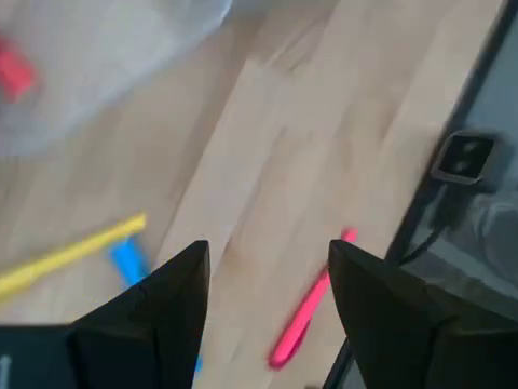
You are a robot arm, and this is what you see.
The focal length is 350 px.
In a pixel editor, which arrow, left or right, would you hold to drag a marker placed on the yellow marker at (11, 282) over to the pink marker at (288, 344)?
right

A point one quarter of the way from the pink marker at (288, 344) toward the yellow marker at (11, 282) lies on which side of the pink marker at (288, 344), left or right?
left

